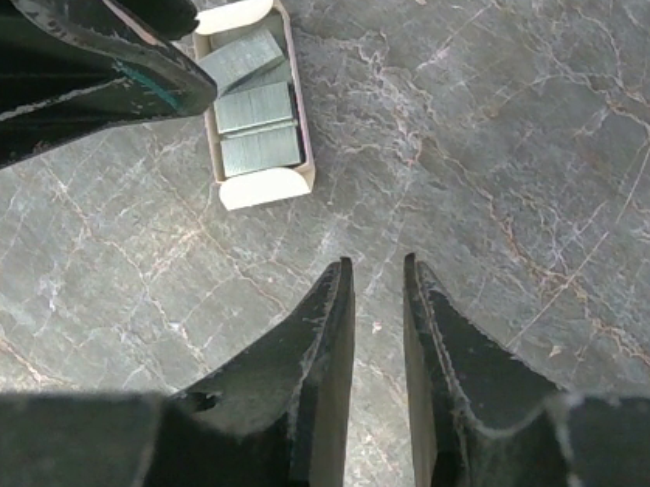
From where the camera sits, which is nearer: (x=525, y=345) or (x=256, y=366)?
(x=256, y=366)

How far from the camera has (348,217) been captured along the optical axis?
0.225m

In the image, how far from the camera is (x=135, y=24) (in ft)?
0.482

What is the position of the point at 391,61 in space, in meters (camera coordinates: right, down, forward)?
(0.022, -0.061, 0.219)

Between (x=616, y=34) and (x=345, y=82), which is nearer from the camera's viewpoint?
(x=616, y=34)

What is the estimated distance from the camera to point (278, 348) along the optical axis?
0.096m

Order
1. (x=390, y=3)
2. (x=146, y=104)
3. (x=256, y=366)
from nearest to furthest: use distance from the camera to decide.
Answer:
(x=256, y=366) < (x=146, y=104) < (x=390, y=3)

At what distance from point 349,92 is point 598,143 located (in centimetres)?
8.2

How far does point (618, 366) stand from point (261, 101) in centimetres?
14.0

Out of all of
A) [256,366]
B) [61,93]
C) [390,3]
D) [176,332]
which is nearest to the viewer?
[256,366]

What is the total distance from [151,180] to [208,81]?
0.074 m

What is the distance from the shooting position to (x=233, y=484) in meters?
0.049

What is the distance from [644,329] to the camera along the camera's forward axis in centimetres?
19.9

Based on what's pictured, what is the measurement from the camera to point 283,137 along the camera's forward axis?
0.216 meters

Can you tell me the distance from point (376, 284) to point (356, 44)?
0.081 meters

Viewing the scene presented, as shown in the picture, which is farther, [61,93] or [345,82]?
[345,82]

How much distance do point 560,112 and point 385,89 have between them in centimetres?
5.7

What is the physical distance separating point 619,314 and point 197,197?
0.478ft

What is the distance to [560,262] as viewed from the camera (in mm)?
205

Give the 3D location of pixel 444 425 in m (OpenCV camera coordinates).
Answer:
(0.012, 0.017, 0.064)

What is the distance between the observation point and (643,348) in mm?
199

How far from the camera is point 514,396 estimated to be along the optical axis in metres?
0.075

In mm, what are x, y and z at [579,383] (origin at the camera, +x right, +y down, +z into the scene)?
(79, 44, 205)
